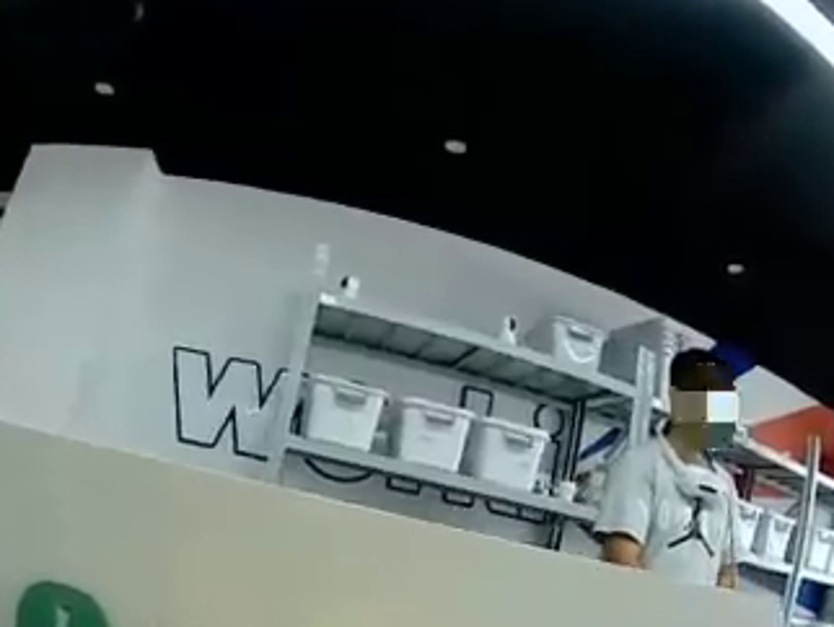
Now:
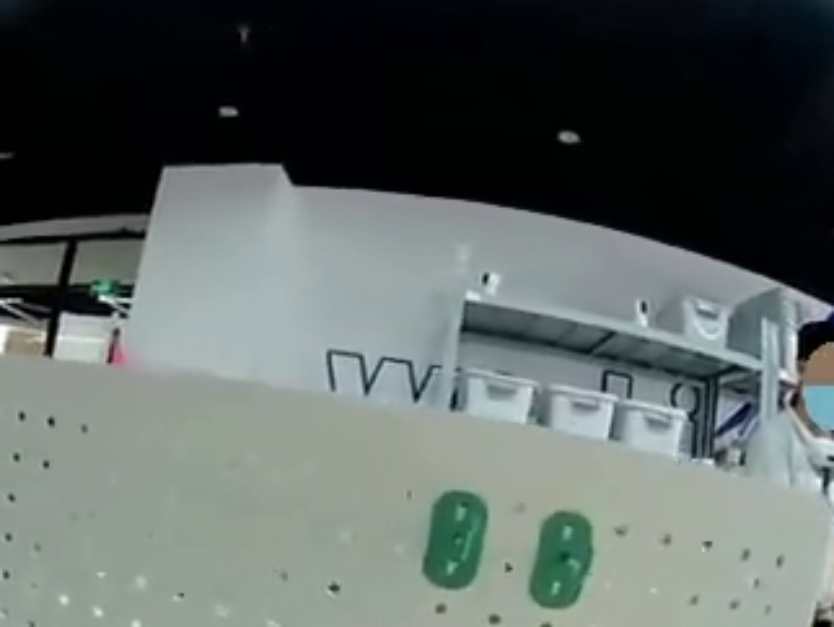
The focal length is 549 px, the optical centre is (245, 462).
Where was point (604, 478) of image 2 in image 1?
[359, 583]
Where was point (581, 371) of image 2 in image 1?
[438, 385]
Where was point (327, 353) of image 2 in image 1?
[173, 350]
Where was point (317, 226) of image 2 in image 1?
[179, 218]
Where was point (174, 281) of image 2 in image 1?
[29, 266]
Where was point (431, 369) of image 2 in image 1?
[279, 373]
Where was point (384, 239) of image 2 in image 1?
[246, 236]
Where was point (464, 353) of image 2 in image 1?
[314, 357]
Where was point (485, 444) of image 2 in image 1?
[113, 502]
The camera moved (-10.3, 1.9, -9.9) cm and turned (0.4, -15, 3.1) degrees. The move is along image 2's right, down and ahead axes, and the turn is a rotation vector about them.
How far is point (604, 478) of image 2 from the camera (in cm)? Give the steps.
Match in image 1: (359, 583)
Lens distortion: too large to triangulate
Estimated depth: about 20.7 cm
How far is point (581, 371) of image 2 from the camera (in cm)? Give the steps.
Match in image 1: (438, 385)
Lens distortion: too large to triangulate
Estimated depth: about 219.6 cm
